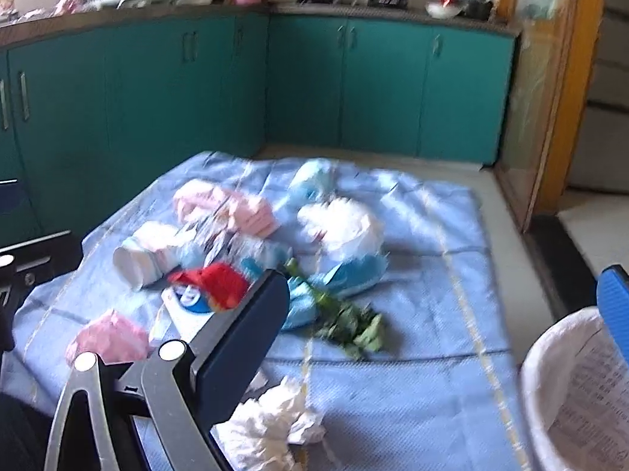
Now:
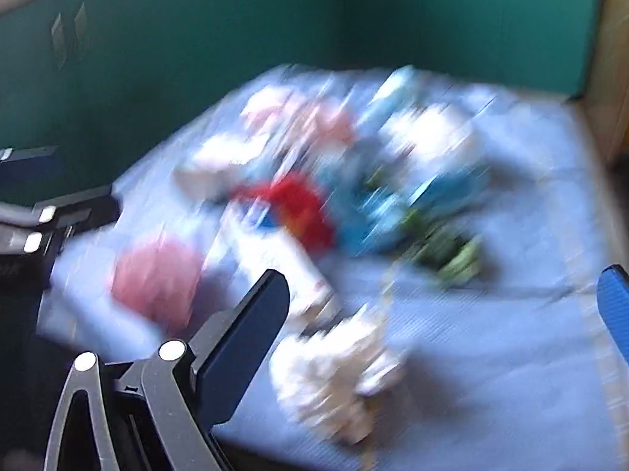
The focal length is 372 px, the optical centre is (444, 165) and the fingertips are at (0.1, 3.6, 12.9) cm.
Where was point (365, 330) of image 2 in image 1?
[290, 394]
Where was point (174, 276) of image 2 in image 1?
[127, 345]
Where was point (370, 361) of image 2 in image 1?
[295, 418]
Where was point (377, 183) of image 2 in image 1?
[294, 268]
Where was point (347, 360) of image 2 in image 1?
[276, 419]
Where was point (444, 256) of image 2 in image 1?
[353, 332]
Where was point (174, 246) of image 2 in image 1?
[123, 318]
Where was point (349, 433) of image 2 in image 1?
out of view
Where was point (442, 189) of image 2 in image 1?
[351, 272]
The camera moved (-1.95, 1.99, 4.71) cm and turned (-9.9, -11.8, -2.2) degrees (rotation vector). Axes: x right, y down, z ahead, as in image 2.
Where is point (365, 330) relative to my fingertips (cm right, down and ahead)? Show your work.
Match in image 1: (290, 394)
Lens distortion: too large to triangulate
Estimated depth ≈ 18.5 cm
Right of the camera ≈ -4.3 cm
Down from the camera ≈ 9.0 cm
Offset = (right, down, depth) - fingertips = (-4.3, 9.0, 18.5) - (0.1, 3.6, 12.9) = (-4.4, 5.4, 5.6) cm
Between the fingers? no
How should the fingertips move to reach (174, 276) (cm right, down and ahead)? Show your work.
Match in image 1: (127, 345)
Lens distortion: too large to triangulate
Estimated depth ≈ 18.6 cm
Right of the camera ≈ -17.6 cm
Down from the camera ≈ 7.3 cm
Offset = (right, down, depth) - fingertips = (-17.6, 7.3, 18.6) - (0.1, 3.6, 12.9) = (-17.7, 3.7, 5.7) cm
Between the fingers? no
